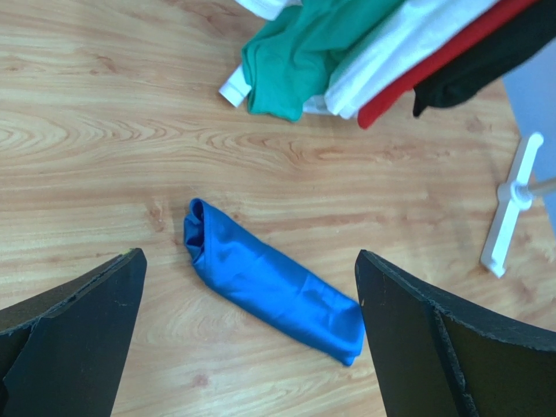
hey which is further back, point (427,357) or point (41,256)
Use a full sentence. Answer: Of point (427,357) and point (41,256), the one farther from the camera is point (41,256).
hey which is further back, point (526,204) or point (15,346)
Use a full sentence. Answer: Of point (526,204) and point (15,346), the one farther from the camera is point (526,204).
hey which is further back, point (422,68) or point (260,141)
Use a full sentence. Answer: Of point (422,68) and point (260,141), the one farther from the camera is point (260,141).
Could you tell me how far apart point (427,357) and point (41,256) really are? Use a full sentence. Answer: Point (41,256) lies at a distance from point (427,357) of about 340 millimetres.
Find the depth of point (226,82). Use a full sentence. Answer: The estimated depth of point (226,82) from the camera is 456 millimetres.
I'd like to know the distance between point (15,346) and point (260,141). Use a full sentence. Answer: The Euclidean distance from point (15,346) to point (260,141) measures 431 millimetres.
